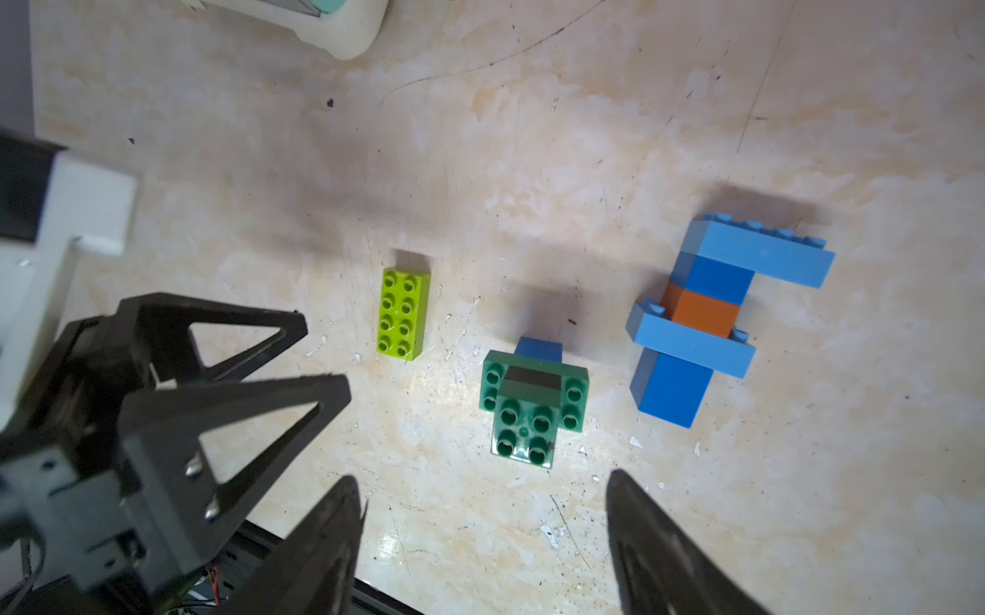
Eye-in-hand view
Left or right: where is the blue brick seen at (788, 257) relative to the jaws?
Right, I think.
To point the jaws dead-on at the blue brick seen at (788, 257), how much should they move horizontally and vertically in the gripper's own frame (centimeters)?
To center the blue brick seen at (788, 257) on the tool axis, the gripper moves 16.7 cm to the right and 2.1 cm up.
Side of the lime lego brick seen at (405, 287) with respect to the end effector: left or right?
Easy: left.
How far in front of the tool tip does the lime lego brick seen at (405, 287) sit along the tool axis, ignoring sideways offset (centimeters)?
17.1 cm in the pointing direction.
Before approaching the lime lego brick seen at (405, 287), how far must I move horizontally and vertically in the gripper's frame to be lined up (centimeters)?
The gripper should go 5.9 cm to the left and 2.2 cm down.
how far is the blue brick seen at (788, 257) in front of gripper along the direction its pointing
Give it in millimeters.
Close to 116 mm.
